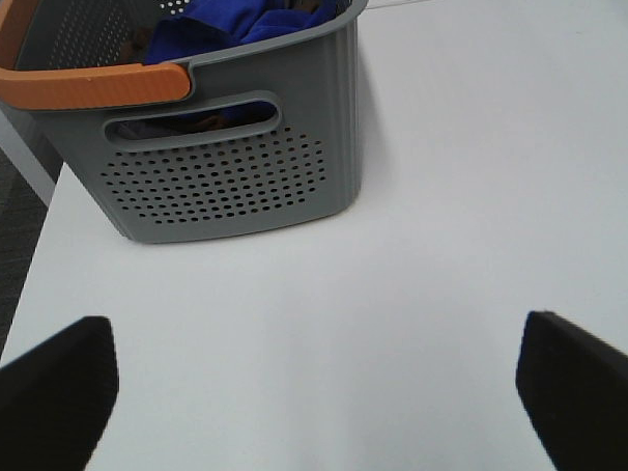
[request] Give me the range from the camera to point <267, 196>.
[reply] 42.1 centimeters
[request] Which of the two, point <382, 246> or point <557, 351>, is further from the camera?
[reply] point <382, 246>
[request] Give me the depth of point <417, 404>.
[reply] 35.8 centimeters
[request] How much distance separates the camera from point <321, 322>?
[reply] 40.4 centimeters
[request] At what distance from the camera does point <511, 421> appear?
[reply] 34.4 centimeters
[request] What's the range from the camera to point <181, 448>?
[reply] 35.8 centimeters
